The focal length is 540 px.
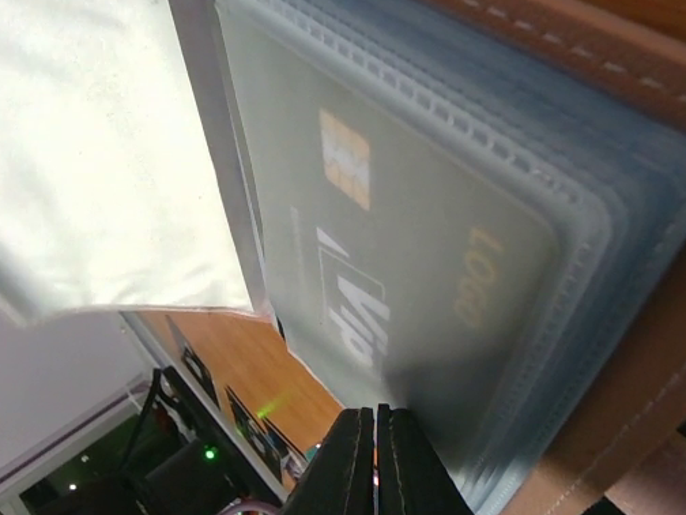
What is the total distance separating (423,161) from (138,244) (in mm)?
99

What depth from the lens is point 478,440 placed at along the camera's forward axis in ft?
0.264

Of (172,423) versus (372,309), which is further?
(172,423)

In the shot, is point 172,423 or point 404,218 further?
point 172,423

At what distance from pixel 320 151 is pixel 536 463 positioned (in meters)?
0.056

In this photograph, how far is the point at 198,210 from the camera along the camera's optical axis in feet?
0.382

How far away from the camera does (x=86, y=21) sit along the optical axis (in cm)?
9.1

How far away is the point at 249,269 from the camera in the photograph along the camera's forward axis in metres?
0.125

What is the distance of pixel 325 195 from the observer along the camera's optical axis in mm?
77

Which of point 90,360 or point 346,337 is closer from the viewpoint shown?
point 346,337

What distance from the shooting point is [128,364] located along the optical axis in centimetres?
78.7

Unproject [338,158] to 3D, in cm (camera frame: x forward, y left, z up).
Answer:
(6.9, 0.1, 1.3)

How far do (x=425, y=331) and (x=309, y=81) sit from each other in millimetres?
37

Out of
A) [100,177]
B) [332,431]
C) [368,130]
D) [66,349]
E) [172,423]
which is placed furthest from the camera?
[66,349]

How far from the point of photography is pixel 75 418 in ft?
2.564

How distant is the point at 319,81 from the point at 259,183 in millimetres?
34

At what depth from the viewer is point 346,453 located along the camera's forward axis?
7.5cm

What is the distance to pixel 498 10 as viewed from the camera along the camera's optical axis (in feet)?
0.162

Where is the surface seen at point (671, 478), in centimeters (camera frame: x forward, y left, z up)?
(6.5, -4.1, -2.8)

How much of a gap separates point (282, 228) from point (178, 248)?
1.73 inches

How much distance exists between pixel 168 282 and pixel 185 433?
43.2 cm

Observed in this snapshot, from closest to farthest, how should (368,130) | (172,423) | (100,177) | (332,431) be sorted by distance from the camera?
(368,130), (332,431), (100,177), (172,423)

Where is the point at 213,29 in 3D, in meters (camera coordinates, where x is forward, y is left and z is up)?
(0.082, 0.020, 0.035)
